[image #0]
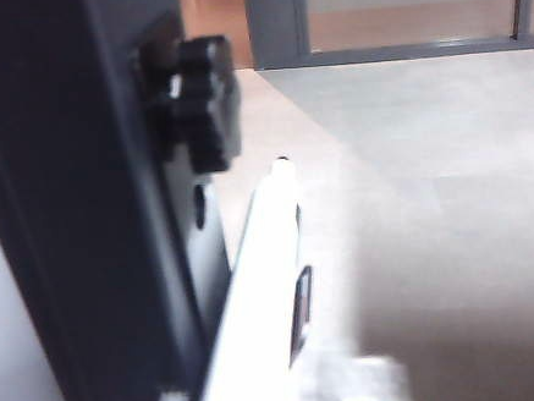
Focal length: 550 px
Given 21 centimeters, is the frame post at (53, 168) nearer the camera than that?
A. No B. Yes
B. Yes
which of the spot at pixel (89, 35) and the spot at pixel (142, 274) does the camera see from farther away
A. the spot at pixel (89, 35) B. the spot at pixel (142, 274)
B. the spot at pixel (142, 274)
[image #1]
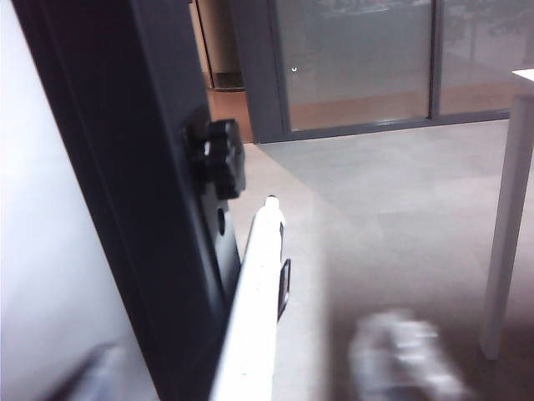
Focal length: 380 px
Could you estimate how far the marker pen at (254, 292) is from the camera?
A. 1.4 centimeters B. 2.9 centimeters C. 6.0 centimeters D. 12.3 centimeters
D. 12.3 centimeters
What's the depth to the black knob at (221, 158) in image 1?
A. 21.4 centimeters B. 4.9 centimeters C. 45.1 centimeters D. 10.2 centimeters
D. 10.2 centimeters
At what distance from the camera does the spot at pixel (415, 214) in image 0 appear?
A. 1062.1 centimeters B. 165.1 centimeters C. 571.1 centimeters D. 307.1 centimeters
B. 165.1 centimeters
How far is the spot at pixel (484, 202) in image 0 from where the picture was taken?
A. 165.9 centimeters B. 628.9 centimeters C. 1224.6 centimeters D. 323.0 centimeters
A. 165.9 centimeters
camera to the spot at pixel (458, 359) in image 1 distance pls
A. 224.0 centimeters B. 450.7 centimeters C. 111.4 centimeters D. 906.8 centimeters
C. 111.4 centimeters
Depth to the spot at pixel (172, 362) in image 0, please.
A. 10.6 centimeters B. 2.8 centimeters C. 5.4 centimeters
A. 10.6 centimeters
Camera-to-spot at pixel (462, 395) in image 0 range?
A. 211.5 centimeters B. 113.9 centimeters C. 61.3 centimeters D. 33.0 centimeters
B. 113.9 centimeters
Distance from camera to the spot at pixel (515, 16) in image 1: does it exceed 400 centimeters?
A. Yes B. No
B. No
